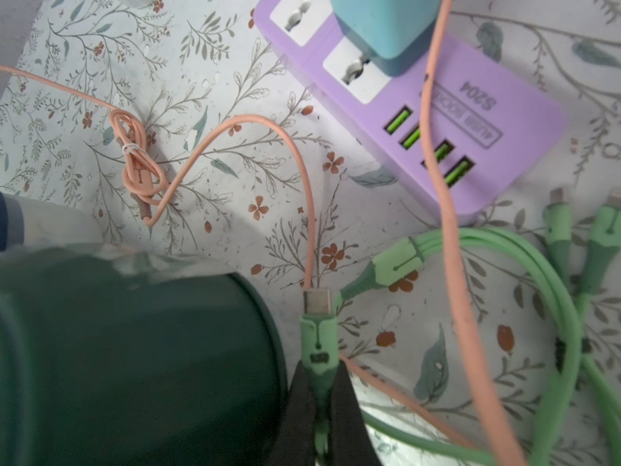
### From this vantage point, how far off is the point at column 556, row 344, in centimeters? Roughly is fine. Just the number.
10

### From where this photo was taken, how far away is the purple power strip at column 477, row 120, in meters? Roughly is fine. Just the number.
0.09

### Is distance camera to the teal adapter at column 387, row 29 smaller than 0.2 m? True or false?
True

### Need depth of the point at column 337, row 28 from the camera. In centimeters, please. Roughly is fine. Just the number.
12

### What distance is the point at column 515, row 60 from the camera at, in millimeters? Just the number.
117

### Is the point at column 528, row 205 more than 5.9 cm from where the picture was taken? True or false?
True

